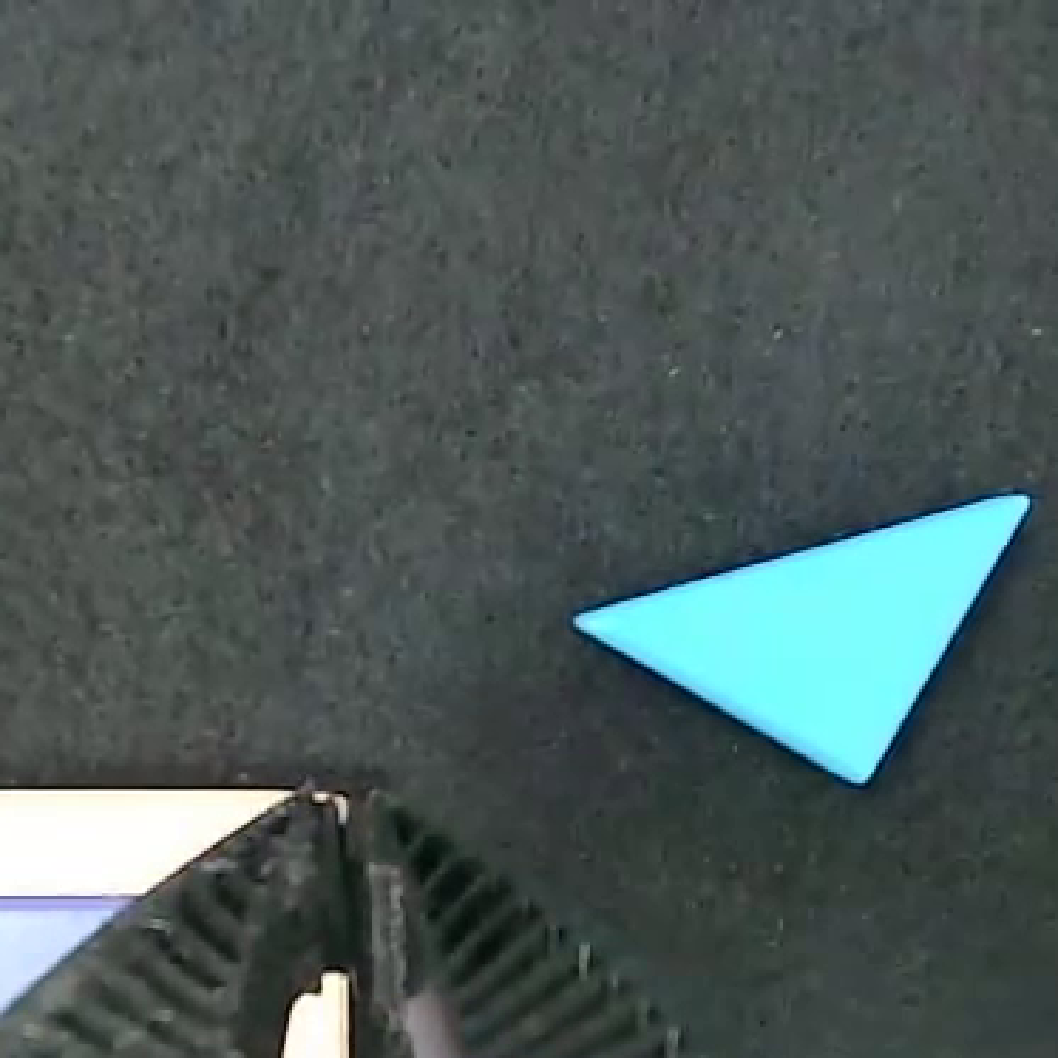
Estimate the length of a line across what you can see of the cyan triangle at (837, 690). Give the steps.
True size ≈ 2.6 cm
Opposite edges: (799, 552), (864, 784)
Size in pixels = √((864 − 799)² + (784 − 552)²) = 241 px
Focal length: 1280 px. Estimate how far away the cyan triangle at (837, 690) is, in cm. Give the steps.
Distance from the camera = focal length × true size / size in pixels = 1280 × 2.6 / 241 = 13.8 cm
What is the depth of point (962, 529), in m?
0.14
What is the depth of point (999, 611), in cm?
14.0
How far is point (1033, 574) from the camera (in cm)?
14.0
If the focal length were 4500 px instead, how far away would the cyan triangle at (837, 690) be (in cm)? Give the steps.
Distance from the camera = focal length × true size / size in pixels = 4500 × 2.6 / 241 = 48.5 cm
